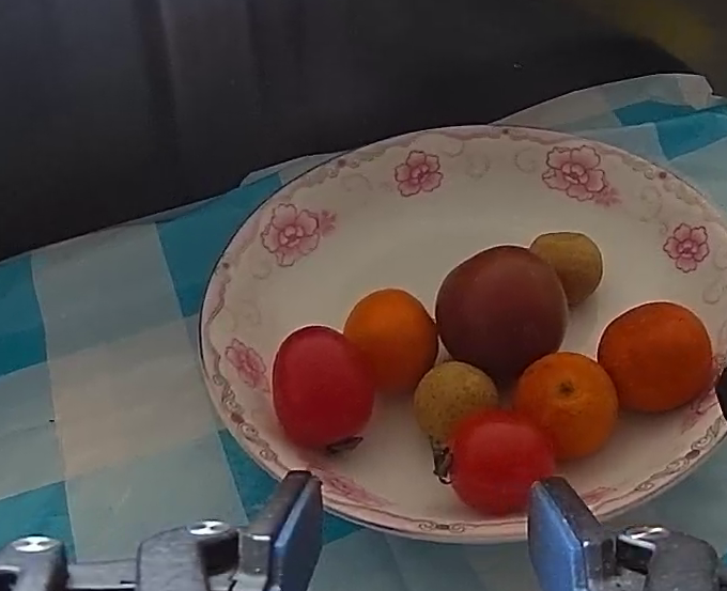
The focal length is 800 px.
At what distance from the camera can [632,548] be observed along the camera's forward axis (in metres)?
0.098

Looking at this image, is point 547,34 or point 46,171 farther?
point 547,34

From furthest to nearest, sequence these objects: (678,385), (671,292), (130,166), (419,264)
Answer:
(130,166) > (419,264) > (671,292) > (678,385)

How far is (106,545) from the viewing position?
0.733 ft

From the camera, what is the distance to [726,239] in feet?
0.800

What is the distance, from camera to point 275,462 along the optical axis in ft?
0.672

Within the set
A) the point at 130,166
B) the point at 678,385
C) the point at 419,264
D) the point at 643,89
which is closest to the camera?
the point at 678,385

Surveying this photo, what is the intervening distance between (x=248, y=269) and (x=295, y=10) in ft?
0.347

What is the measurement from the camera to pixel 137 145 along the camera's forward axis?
30.8 centimetres

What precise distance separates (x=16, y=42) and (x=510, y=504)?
23.1 centimetres

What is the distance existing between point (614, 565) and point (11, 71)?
26.7 cm

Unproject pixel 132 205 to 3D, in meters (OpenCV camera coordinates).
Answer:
(-0.098, -0.038, 0.324)

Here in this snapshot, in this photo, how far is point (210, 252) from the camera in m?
0.305

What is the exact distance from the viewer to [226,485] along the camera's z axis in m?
0.238

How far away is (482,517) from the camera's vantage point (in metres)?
0.200

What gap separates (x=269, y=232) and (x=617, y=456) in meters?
0.141

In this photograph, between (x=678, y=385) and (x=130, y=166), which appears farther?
(x=130, y=166)

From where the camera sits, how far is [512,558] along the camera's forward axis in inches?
8.20

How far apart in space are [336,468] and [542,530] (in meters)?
0.105

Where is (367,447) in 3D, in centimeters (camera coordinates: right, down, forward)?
(0.1, 4.4, 22.9)

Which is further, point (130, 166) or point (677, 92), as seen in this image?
point (677, 92)

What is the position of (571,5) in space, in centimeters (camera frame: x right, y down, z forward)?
(9.2, -13.1, 33.4)

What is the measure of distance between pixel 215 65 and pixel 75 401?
137 millimetres
